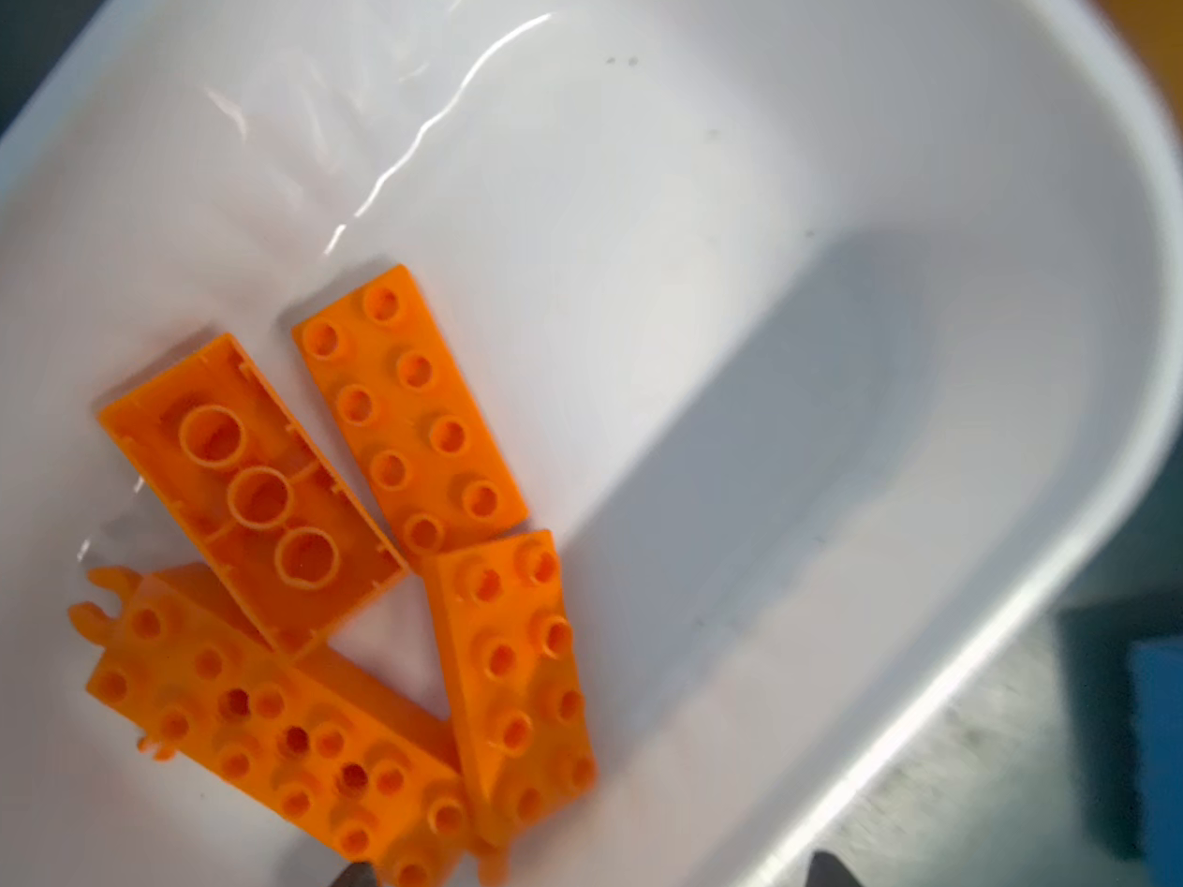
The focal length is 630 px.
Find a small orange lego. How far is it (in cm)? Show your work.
Location: (373, 347)
Edge pixels: (346, 296), (471, 544)
Span in the image = √((471 - 346)² + (544 - 296)²) = 278 px
Actual span ≈ 6.1 cm
Depth = focal length × actual span / span in the image = 630 × 6.1 / 278 = 13.8 cm
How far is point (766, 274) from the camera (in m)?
0.159
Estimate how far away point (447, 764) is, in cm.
15.0
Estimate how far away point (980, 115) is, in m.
0.106
